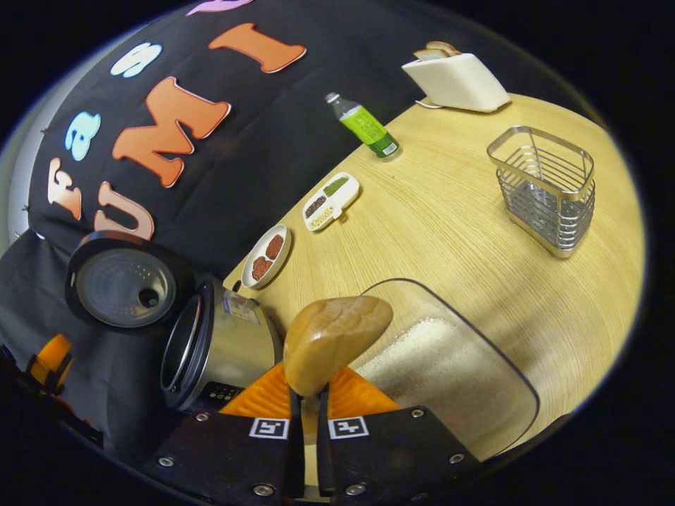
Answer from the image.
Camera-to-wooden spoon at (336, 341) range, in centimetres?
The camera is 7.8 centimeters from the wooden spoon at (336, 341).

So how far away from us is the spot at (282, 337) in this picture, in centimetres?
It's about 36.5 centimeters away.

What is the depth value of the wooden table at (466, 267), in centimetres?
21.5 centimeters, roughly.

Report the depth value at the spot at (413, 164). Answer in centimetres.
Its depth is about 38.0 centimeters.

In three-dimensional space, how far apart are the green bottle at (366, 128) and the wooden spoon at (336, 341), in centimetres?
About 42.5 centimeters apart.

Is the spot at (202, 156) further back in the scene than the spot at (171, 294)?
Yes

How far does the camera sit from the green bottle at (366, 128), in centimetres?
36.8 centimeters or so.

